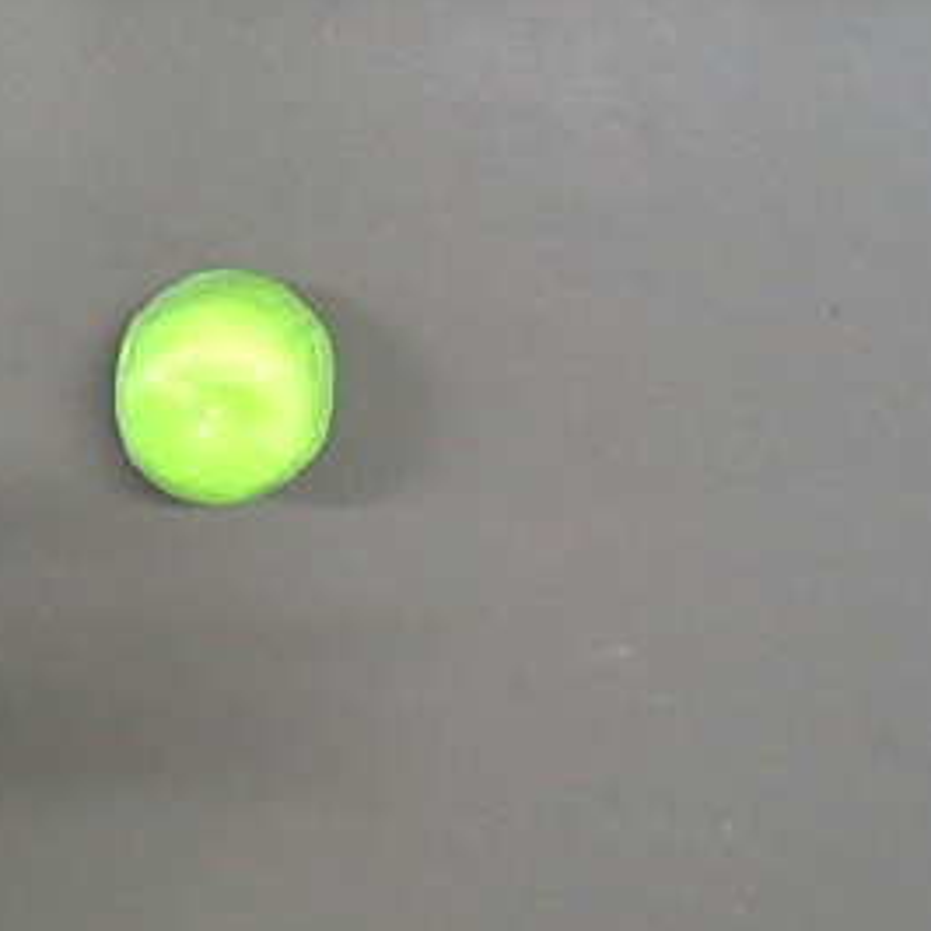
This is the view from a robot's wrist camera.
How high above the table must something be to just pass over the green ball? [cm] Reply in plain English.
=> Its top is 6.5 centimeters up.
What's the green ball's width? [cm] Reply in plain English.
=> Probably around 6.9 centimeters.
